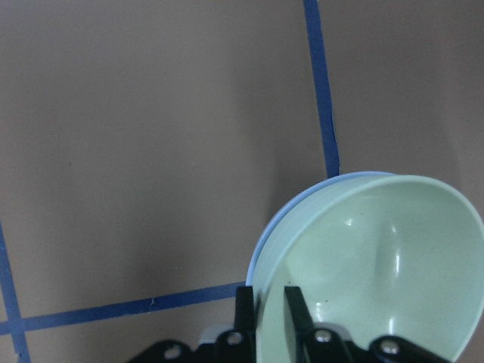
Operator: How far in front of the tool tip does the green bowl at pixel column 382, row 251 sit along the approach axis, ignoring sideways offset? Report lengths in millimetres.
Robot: 61
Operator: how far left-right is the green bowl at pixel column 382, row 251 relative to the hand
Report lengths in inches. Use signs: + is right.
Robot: 3
